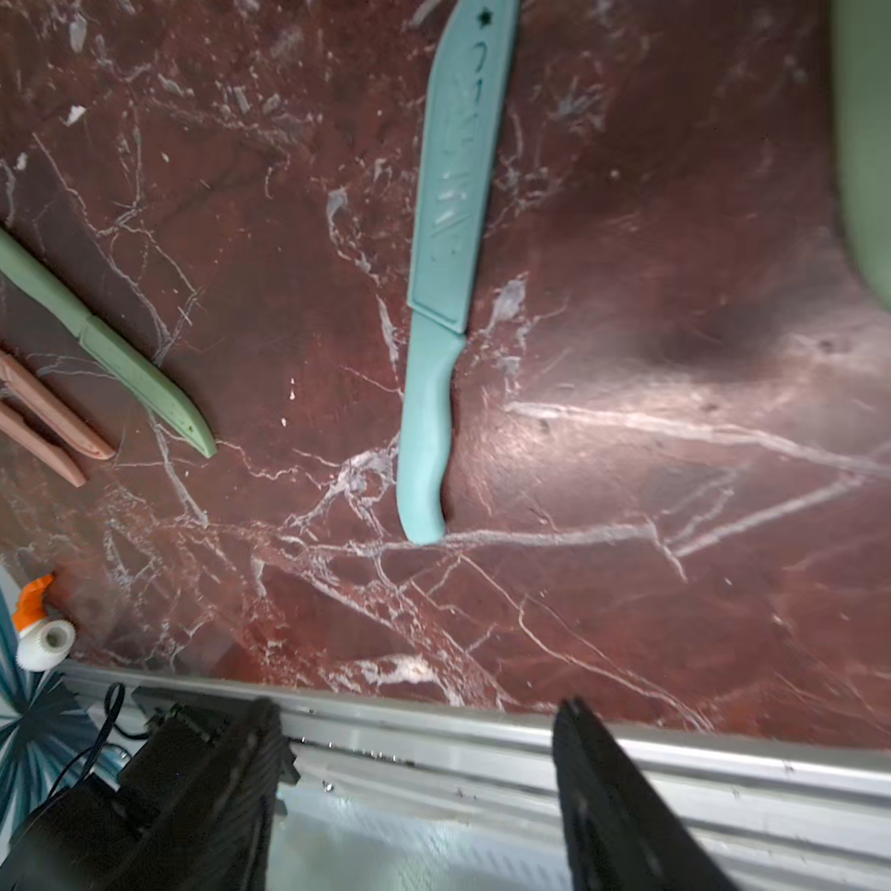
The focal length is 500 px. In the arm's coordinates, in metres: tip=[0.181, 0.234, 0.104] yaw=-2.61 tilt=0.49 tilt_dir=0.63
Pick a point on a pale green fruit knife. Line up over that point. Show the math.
Pale green fruit knife: at (477, 41)
Where the gripper would land: (551, 467)
Error right in the image ≈ -0.032 m
Error up in the image ≈ 0.110 m
Image right, in the arm's axes = (cos(yaw), sin(yaw)) = (cos(-2.61), sin(-2.61)) = (-0.862, -0.507)
Image up, in the arm's axes = (-sin(yaw), cos(yaw)) = (0.507, -0.862)
Move = error right × image right + error up × image up = -0.032 × (-0.862, -0.507) + 0.110 × (0.507, -0.862) = (0.083, -0.079) m
New position = tip + move = (0.181, 0.234) + (0.083, -0.079) = (0.264, 0.155) m
Distance to move = √(0.083² + (-0.079)²) = 0.115 m
Already lined up (within 0.02 m)? 0.115 ≥ 0.02, so no
